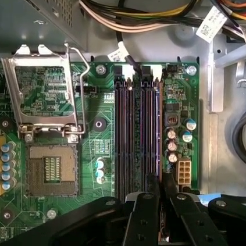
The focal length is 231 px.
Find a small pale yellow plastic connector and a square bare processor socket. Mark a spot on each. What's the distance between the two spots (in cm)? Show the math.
Small pale yellow plastic connector: at (182, 171), depth ≈ 17.7 cm
Square bare processor socket: at (51, 167), depth ≈ 18.5 cm
Gap in the image plane ≈ 10.5 cm
Depth gap = 18.5 - 17.7 = 0.8 cm
Distance = sqrt(gap in the image plane^2 + depth gap^2) = sqrt(10.5^2 + 0.8^2) = 10.5 cm
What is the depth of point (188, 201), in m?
0.112
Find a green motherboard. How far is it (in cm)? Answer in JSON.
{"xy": [188, 98], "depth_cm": 18.6}
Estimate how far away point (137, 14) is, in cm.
18.1
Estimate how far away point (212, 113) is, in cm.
19.9
